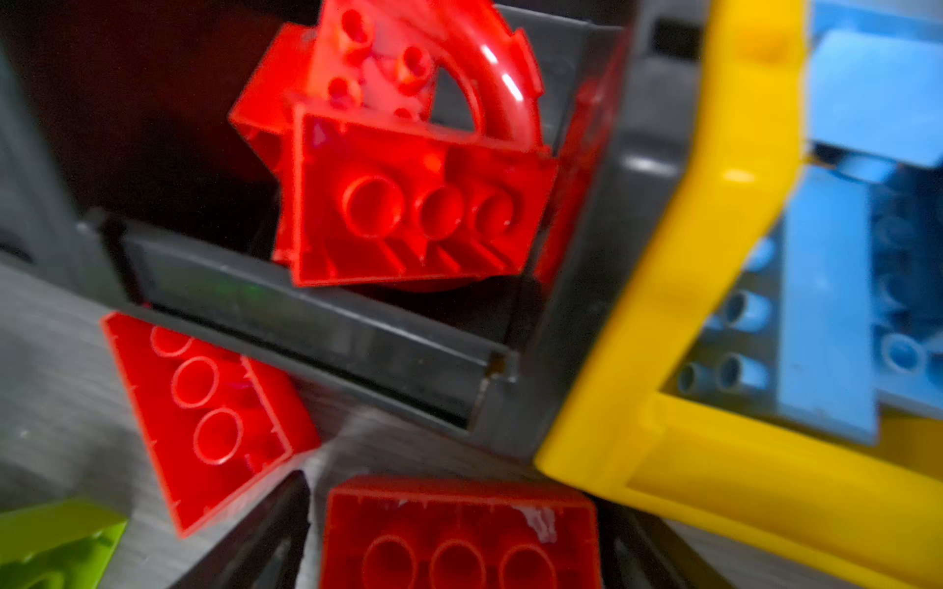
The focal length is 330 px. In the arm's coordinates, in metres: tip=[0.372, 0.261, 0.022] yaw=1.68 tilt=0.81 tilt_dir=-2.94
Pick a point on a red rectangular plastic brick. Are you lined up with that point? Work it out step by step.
Red rectangular plastic brick: at (410, 532)
Spot straight below the gripper: (447, 484)
Error right in the picture ≈ -0.007 m
Error up in the picture ≈ -0.006 m
Picture right, in the arm's axes = (cos(yaw), sin(yaw)) = (cos(1.68), sin(1.68)) = (-0.109, 0.994)
Picture up, in the arm's axes = (-sin(yaw), cos(yaw)) = (-0.994, -0.109)
Move = error right × picture right + error up × picture up = -0.007 × (-0.109, 0.994) + (-0.006) × (-0.994, -0.109) = (0.007, -0.006) m
Goal = tip + move = (0.372, 0.261) + (0.007, -0.006) = (0.379, 0.255) m
Distance to move = √(0.007² + (-0.006)²) = 0.009 m
Lined up (within 0.02 m)? 0.009 < 0.02, so yes
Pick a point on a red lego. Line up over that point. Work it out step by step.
Red lego: at (224, 420)
Spot straight below the gripper: (447, 484)
Error right in the picture ≈ -0.062 m
Error up in the picture ≈ 0.017 m
Picture right, in the arm's axes = (cos(yaw), sin(yaw)) = (cos(1.68), sin(1.68)) = (-0.109, 0.994)
Picture up, in the arm's axes = (-sin(yaw), cos(yaw)) = (-0.994, -0.109)
Move = error right × picture right + error up × picture up = -0.062 × (-0.109, 0.994) + 0.017 × (-0.994, -0.109) = (-0.010, -0.063) m
Goal = tip + move = (0.372, 0.261) + (-0.010, -0.063) = (0.362, 0.198) m
Distance to move = √((-0.010)² + (-0.063)²) = 0.064 m
Lined up before moving (within 0.02 m)? 0.064 ≥ 0.02, so no
